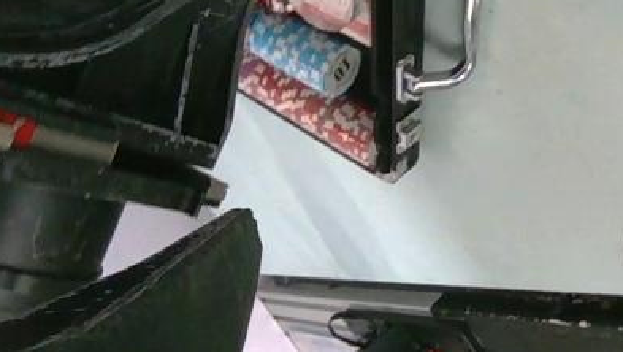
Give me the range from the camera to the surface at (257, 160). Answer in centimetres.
70 cm.
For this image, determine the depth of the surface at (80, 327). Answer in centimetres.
9 cm.
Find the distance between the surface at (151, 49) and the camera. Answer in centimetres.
26 cm.
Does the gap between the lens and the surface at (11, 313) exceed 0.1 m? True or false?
True.
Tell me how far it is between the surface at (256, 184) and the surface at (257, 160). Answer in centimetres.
5 cm.
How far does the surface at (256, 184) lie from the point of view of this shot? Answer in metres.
0.74 m.
